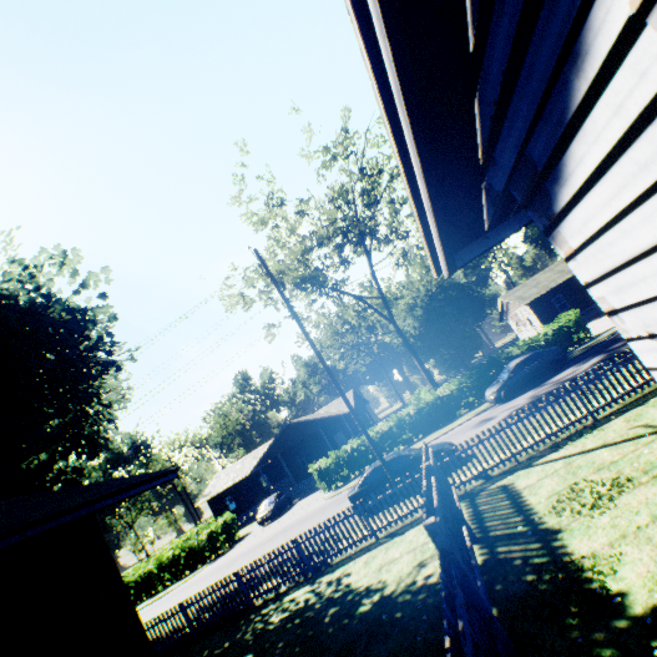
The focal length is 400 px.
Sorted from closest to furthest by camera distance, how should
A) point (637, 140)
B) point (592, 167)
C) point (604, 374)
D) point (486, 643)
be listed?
point (637, 140)
point (592, 167)
point (486, 643)
point (604, 374)

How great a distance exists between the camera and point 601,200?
85.7 inches

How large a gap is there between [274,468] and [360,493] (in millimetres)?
30518

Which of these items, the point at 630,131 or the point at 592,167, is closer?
the point at 630,131

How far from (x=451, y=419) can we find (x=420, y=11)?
27.5m

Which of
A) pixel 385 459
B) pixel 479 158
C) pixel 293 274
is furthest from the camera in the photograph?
pixel 293 274

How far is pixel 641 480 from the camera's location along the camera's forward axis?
7174 mm

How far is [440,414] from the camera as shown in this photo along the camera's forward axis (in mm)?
27892

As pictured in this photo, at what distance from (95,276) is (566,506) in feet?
59.9

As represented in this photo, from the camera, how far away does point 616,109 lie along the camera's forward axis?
176 centimetres

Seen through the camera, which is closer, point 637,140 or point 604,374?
point 637,140

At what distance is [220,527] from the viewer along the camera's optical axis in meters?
32.8

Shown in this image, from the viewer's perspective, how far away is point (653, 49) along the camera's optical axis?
1472 mm

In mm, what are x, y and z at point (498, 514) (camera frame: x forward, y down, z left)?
(9223, 4426, -4029)

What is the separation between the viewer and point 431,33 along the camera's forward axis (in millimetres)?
2337

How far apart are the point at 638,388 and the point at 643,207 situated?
12.3 metres

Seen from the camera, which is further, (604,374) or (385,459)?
(385,459)

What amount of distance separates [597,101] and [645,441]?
31.0 ft

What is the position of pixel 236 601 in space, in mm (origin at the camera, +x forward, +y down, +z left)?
(13366, 9547, 3213)

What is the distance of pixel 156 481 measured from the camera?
5.97 metres

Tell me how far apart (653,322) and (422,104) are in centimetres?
194

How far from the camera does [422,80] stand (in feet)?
8.29

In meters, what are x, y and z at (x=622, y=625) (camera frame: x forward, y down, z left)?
(4.49, 3.50, -3.46)
